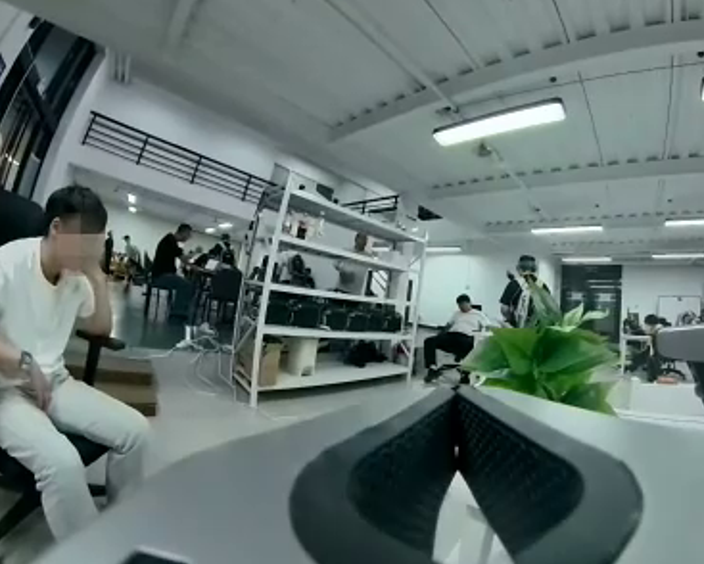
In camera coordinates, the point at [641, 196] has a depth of 2.58 metres.
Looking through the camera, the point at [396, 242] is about 4.05 metres away.
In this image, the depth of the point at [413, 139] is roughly 3.09 metres.
